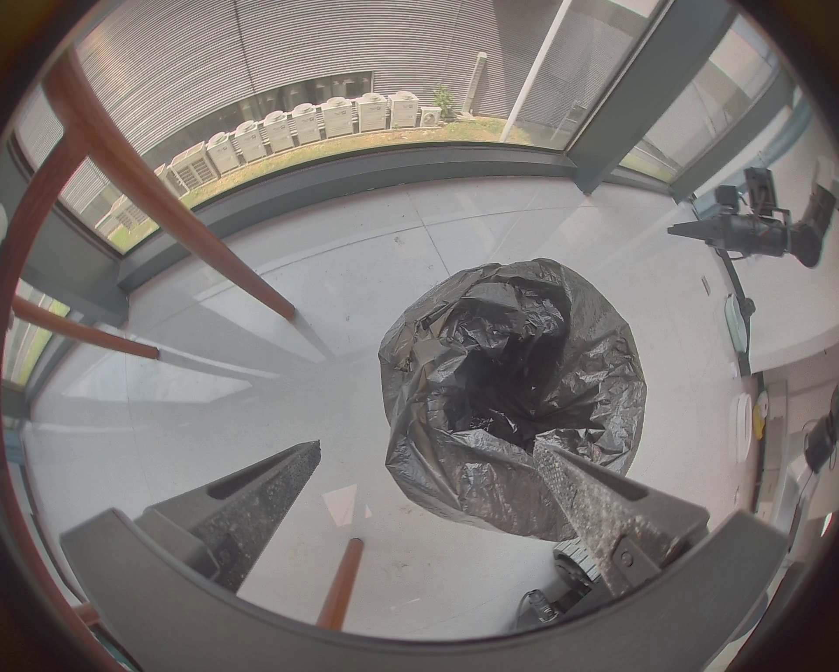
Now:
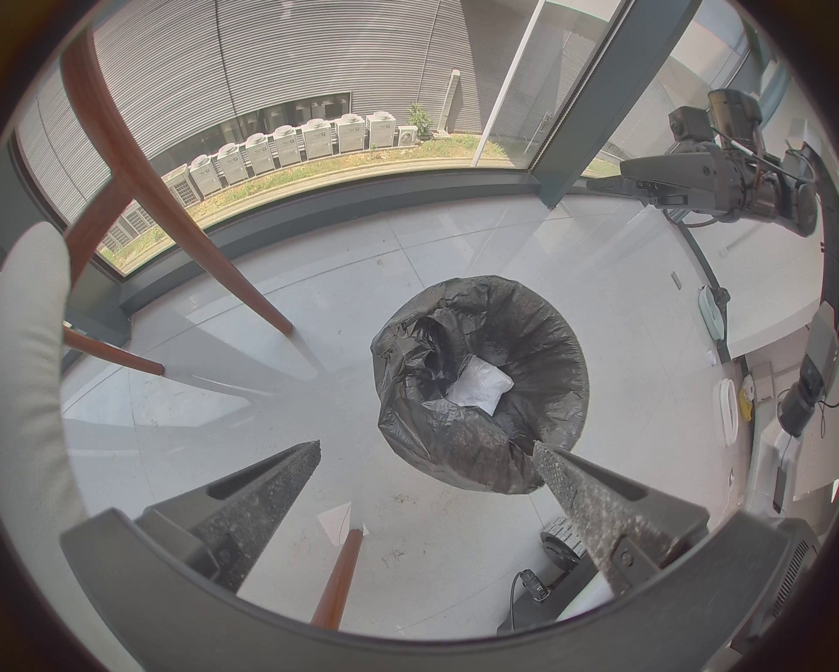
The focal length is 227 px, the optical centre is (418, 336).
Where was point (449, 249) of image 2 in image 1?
[477, 229]
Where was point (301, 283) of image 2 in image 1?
[309, 260]
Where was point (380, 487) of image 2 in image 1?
[386, 493]
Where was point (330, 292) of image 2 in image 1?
[341, 272]
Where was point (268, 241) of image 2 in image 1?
[276, 214]
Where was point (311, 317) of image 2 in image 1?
[318, 298]
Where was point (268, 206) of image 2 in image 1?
[276, 176]
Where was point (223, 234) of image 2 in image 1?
[227, 206]
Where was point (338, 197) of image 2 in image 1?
[355, 167]
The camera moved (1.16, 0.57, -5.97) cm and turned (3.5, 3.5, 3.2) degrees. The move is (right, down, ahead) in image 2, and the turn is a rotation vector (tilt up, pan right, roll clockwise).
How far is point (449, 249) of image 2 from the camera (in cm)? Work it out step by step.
Same point in image 1: (477, 229)
Lens distortion: small
Corrected for the turn = (477, 229) rotated by (-3.5, -3.5, -3.2) degrees = (456, 244)
Disparity in x = 456 - 449 = 7 px, too small to triangulate
Estimated depth ≈ 57.7 cm
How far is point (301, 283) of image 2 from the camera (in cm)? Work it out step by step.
Same point in image 1: (309, 260)
Lens distortion: too large to triangulate
Estimated depth ≈ 47.1 cm
